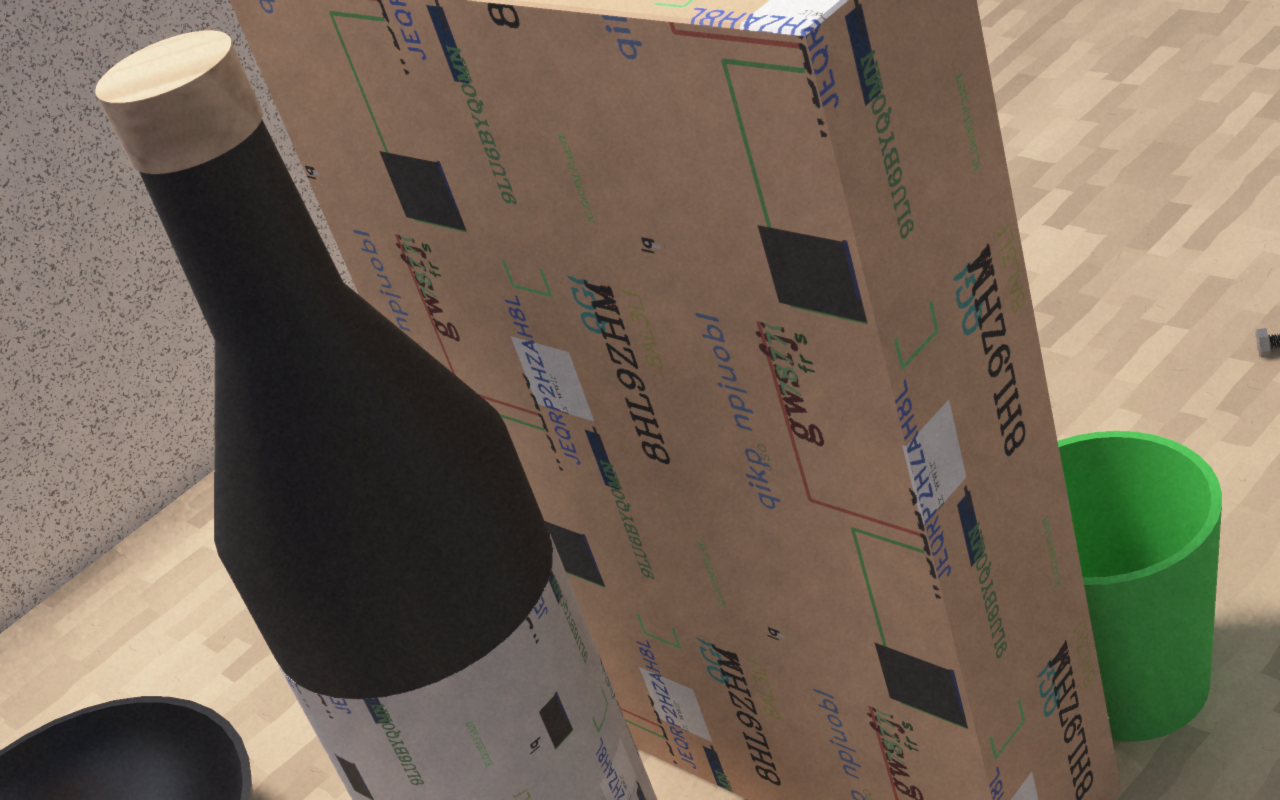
the cup seen at (1158, 604) range from camera: 508 millimeters
the bottle seen at (364, 484) range from camera: 408 millimeters
line length the bottle seen at (364, 484) to the cup seen at (1158, 604): 234 millimeters
camera-to-point (1052, 533) distance: 471 millimeters
point (986, 689)-point (144, 222) closer to camera: point (986, 689)
point (582, 398) distance to camera: 489 millimeters
camera range to point (1033, 513): 461 millimeters
